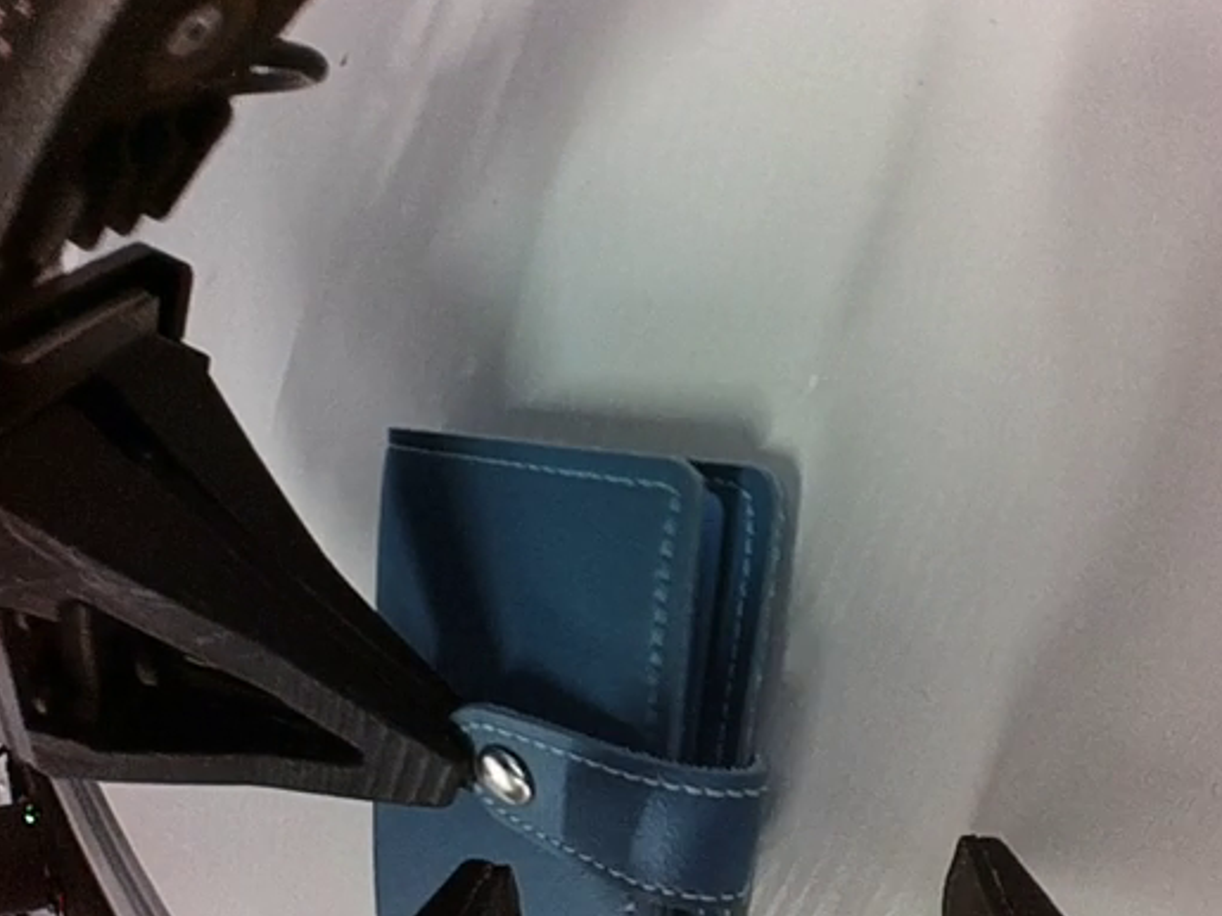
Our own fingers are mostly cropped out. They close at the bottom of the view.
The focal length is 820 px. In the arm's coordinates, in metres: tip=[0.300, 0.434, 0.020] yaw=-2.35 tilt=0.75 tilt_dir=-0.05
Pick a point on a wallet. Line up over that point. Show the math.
Wallet: pixel (587, 592)
Going straight down, the gripper lands at: (764, 865)
Offset right in the picture ~ -0.022 m
Offset up in the picture ~ 0.038 m
Picture right, in the arm's axes = (cos(yaw), sin(yaw)) = (cos(-2.35), sin(-2.35)) = (-0.703, -0.711)
Picture up, in the arm's axes = (-sin(yaw), cos(yaw)) = (0.711, -0.703)
Move = offset right * picture right + offset up * picture up = -0.022 * (-0.703, -0.711) + 0.038 * (0.711, -0.703) = (0.042, -0.011) m
Goal = tip + move = (0.300, 0.434) + (0.042, -0.011) = (0.342, 0.423) m
Distance to move = sqrt(0.042**2 + (-0.011)**2) = 0.043 m
Lined up before moving (within 0.02 m)? 0.043 >= 0.02, so no
